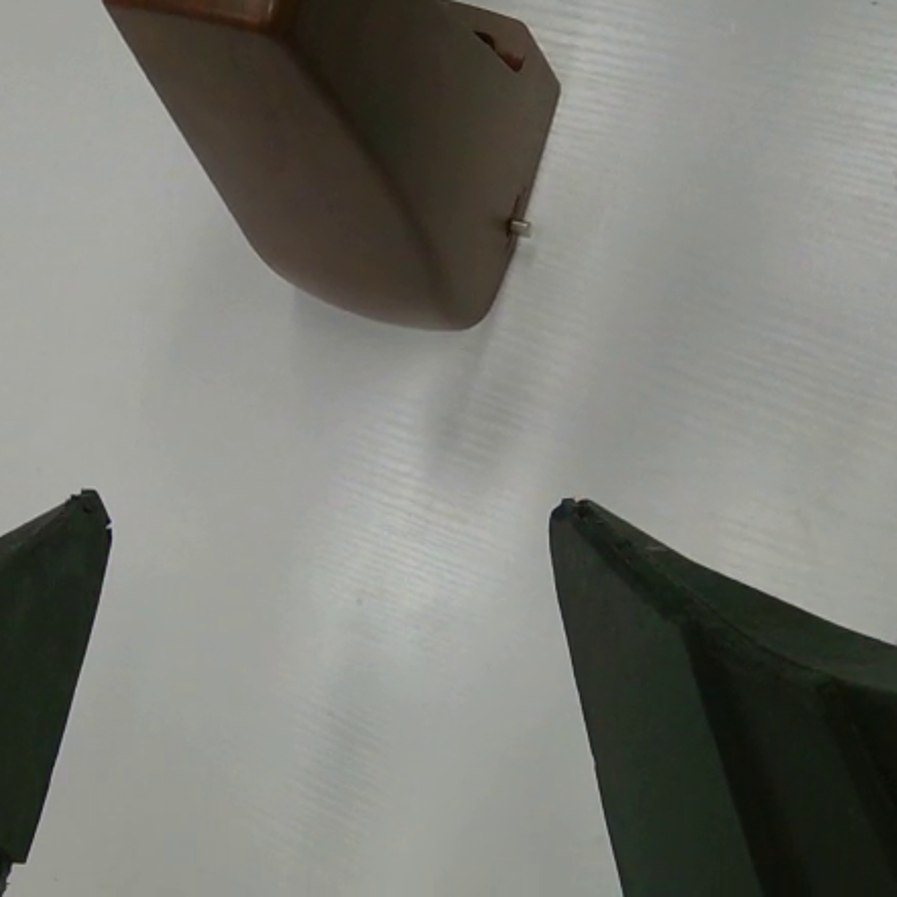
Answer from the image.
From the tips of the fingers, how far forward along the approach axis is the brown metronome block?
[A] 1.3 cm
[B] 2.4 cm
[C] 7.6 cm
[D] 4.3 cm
[C]

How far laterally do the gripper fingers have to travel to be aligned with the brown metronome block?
right by 0.7 cm

